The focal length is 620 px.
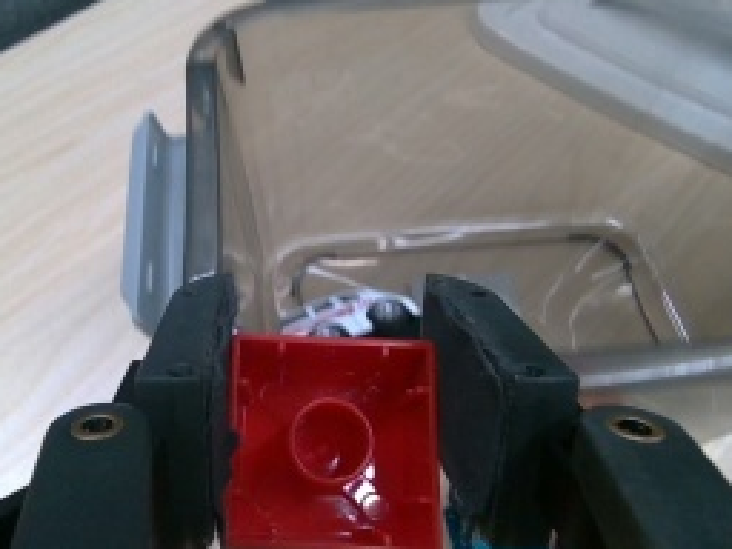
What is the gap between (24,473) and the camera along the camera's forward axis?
249mm

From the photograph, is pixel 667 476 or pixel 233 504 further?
pixel 233 504

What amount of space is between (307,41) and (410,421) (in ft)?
0.624

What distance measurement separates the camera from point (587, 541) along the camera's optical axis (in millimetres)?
71

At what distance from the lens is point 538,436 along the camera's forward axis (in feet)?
0.260

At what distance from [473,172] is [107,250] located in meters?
0.195

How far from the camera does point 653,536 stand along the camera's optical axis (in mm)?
58

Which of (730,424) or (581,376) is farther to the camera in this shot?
(730,424)

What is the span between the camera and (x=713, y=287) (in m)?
0.337

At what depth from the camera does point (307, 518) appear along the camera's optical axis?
89mm

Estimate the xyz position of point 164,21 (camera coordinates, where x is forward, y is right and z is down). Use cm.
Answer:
(43.6, -14.5, -18.2)

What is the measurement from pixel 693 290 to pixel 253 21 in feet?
0.823

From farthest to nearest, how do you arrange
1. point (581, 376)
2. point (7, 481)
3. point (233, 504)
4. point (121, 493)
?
1. point (7, 481)
2. point (581, 376)
3. point (233, 504)
4. point (121, 493)

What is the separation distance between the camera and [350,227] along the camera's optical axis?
0.338 m

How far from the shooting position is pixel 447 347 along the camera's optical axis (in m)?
0.097

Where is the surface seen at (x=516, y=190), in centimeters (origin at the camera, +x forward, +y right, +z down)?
(34.0, 7.7, -4.4)

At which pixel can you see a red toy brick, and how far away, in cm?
(330, 444), 9.4 cm
